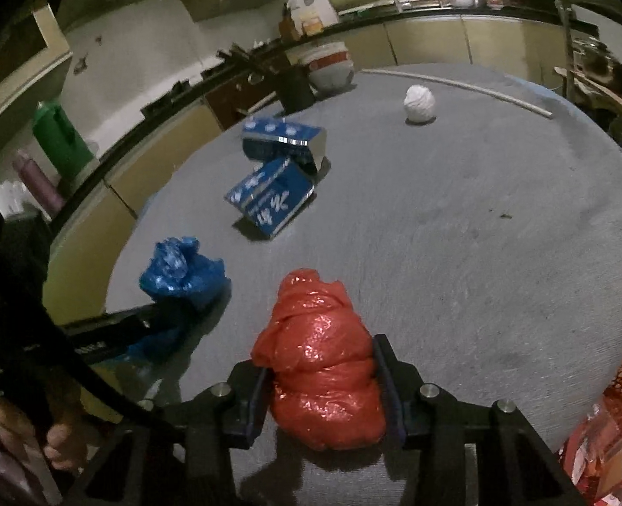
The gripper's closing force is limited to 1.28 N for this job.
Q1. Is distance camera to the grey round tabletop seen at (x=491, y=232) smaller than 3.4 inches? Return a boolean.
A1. false

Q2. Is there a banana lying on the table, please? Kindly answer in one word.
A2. No

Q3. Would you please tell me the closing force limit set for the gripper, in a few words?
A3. 1.28 N

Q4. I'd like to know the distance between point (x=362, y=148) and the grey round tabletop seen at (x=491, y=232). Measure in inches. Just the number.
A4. 7.5

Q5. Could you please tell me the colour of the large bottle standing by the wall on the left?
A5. The large bottle by the wall is green.

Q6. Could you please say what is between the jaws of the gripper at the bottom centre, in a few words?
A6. A red plastic-wrapped bundle

